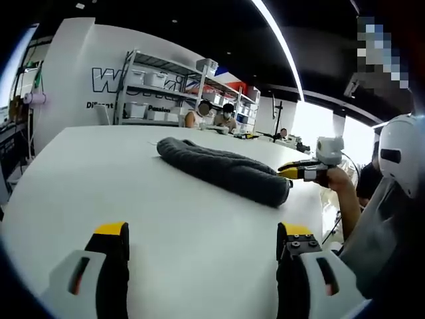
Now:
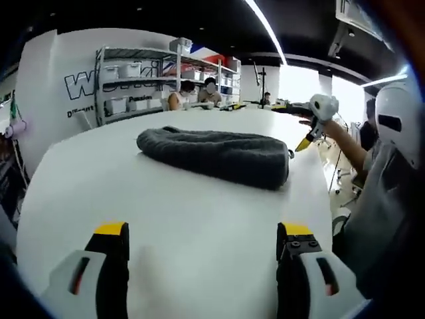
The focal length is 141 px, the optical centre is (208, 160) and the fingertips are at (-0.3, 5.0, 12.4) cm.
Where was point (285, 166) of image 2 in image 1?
[287, 187]
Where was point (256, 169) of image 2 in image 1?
[261, 185]
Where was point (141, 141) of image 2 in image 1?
[161, 147]
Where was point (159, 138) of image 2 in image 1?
[178, 147]
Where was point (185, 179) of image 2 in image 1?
[196, 186]
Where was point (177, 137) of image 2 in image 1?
[195, 150]
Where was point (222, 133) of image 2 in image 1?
[234, 154]
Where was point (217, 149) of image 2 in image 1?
[231, 165]
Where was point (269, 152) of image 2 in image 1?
[274, 175]
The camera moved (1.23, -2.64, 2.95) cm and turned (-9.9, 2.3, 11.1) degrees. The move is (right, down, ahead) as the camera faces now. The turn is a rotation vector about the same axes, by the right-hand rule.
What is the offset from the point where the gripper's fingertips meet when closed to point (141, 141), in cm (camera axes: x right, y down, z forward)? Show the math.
Same point in image 1: (161, 147)
Lens distortion: too large to triangulate
Depth ≈ 31.5 cm
Right of the camera ≈ -16.4 cm
Down from the camera ≈ -4.6 cm
Offset = (right, down, depth) − fingertips = (-16.4, -4.6, 31.5) − (-0.3, 5.0, 12.4) = (-16.1, -9.6, 19.1) cm
Is that point where the fingertips would close? no
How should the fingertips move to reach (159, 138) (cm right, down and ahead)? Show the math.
Same point in image 1: (178, 147)
Lens distortion: too large to triangulate
Depth ≈ 31.1 cm
Right of the camera ≈ -11.6 cm
Down from the camera ≈ -5.1 cm
Offset = (right, down, depth) − fingertips = (-11.6, -5.1, 31.1) − (-0.3, 5.0, 12.4) = (-11.3, -10.1, 18.7) cm
Is that point where the fingertips would close? no
